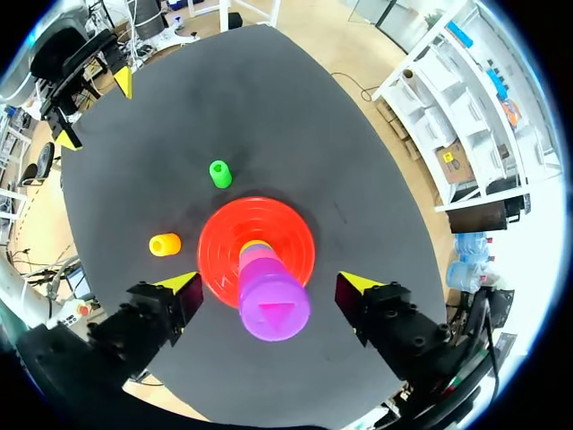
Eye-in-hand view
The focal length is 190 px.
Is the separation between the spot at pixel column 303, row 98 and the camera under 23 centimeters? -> No.
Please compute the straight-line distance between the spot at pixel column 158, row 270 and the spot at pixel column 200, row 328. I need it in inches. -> Straight line: 4.6 inches.
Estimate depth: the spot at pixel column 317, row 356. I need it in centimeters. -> Depth: 26.2 centimeters.
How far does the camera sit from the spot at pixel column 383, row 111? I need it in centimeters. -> 121.4 centimeters.
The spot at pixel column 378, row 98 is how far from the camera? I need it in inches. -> 48.1 inches, roughly.
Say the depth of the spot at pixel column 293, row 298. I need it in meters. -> It's roughly 0.072 meters from the lens.
